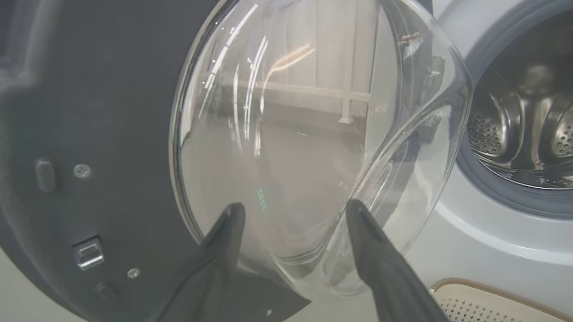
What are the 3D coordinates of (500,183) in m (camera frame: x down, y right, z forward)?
(0.038, 0.366, 0.420)

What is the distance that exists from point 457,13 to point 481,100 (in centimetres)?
41.0

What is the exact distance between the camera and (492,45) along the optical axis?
35.6 cm

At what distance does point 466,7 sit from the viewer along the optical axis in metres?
0.363

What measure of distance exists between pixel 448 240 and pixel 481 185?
0.126 m

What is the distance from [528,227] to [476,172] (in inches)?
5.22

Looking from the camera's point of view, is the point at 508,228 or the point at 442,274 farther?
the point at 442,274

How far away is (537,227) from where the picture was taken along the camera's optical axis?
407mm

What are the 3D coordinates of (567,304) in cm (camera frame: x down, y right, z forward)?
(25.5, 50.4, 40.0)

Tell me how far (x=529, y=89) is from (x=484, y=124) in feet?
0.406

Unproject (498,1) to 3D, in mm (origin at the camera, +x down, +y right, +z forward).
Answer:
(-217, 286, 341)

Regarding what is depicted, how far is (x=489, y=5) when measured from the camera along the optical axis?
1.142 ft

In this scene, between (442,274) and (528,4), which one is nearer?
(528,4)

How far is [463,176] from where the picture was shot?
449 millimetres

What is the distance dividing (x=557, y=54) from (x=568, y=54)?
0.021 meters

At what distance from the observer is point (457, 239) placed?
47.5cm

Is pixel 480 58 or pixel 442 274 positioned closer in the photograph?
pixel 480 58

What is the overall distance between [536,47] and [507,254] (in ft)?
1.591

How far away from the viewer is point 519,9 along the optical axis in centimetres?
33.1

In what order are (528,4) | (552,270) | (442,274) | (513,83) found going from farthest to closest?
(513,83) → (442,274) → (552,270) → (528,4)

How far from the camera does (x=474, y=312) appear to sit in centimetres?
48.0

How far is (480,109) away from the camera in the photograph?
675 mm

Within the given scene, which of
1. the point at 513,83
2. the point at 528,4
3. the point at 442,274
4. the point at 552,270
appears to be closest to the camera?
the point at 528,4
